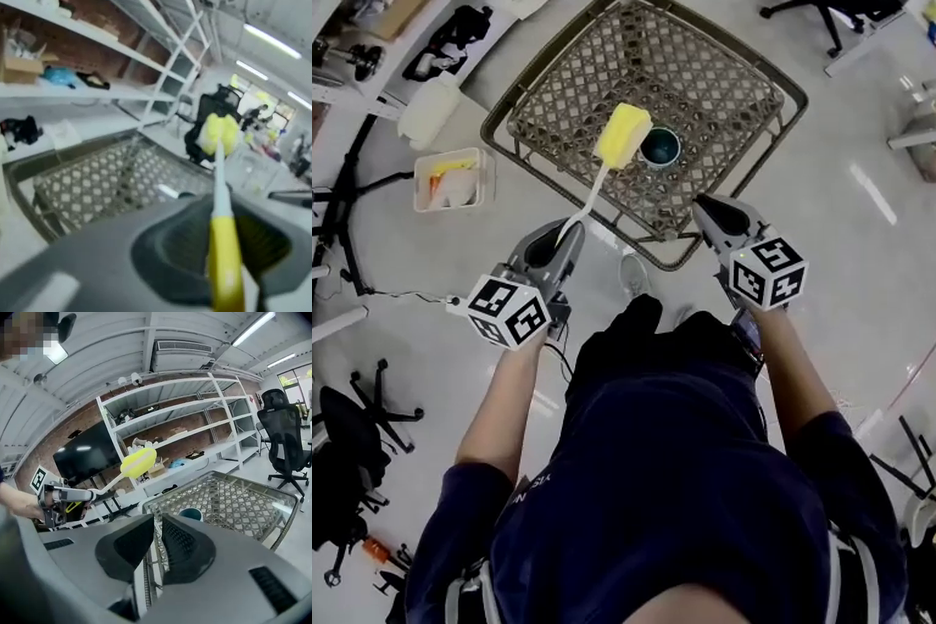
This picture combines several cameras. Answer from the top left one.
Along the camera's viewing axis, the point at column 200, row 40 is 7.1 feet out.
In camera coordinates, the point at column 147, row 74 has a depth of 8.5 feet.
The point at column 234, row 128 sits 0.6 feet from the camera.
Seen from the camera, the point at column 303, row 37 lies at a depth of 3.6 feet.
Taking depth into account, the point at column 282, row 60 and the point at column 102, row 126 are 13.7 feet apart.
Seen from the camera, the point at column 282, row 60 lies at a depth of 7.4 feet.
The point at column 234, row 128 lies at a distance from the point at column 200, row 40 of about 9.7 feet.
